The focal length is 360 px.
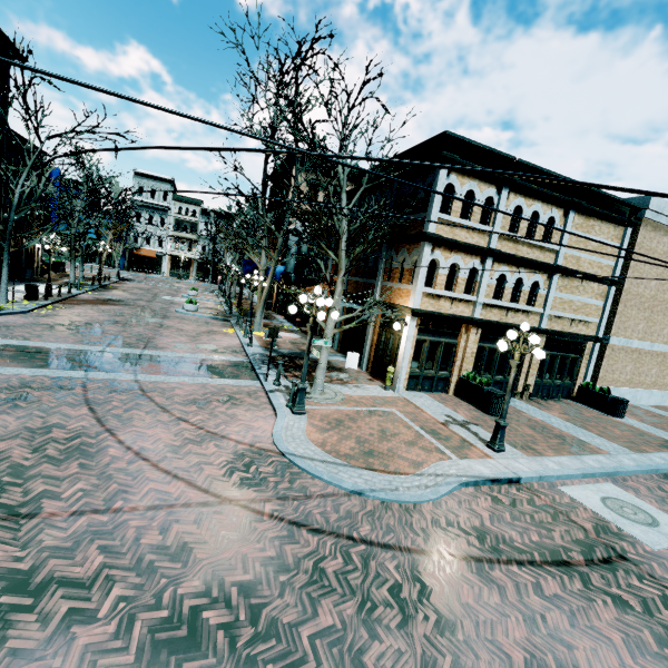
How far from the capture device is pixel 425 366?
14.9 m

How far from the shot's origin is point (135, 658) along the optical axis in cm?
372

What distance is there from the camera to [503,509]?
760 centimetres

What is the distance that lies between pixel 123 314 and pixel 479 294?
19202mm

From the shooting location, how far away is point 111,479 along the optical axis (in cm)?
634

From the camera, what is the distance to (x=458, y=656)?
4.35 metres

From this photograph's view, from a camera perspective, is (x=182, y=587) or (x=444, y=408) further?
(x=444, y=408)

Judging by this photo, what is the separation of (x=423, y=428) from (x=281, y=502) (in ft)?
19.0

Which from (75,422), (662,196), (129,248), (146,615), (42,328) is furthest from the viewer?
(129,248)

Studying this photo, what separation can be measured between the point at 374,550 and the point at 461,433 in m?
6.18

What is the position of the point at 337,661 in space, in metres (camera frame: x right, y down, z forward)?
(0.04, 3.65, 4.05)

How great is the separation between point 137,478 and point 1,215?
25.6 m

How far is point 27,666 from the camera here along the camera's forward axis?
349cm

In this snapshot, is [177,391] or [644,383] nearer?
[177,391]

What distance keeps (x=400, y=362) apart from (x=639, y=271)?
560 inches

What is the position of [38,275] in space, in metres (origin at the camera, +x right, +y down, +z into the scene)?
(-24.59, -4.88, 29.31)

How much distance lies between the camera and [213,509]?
6064mm

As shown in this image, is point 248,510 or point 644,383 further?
point 644,383

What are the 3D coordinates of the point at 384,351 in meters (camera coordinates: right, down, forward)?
(2.24, 0.75, 15.79)

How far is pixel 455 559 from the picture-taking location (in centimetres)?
592

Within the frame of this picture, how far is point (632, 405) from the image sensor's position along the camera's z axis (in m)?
19.6

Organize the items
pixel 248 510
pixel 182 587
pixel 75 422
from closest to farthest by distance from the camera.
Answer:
pixel 182 587 < pixel 248 510 < pixel 75 422

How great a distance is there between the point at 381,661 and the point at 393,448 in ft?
17.5
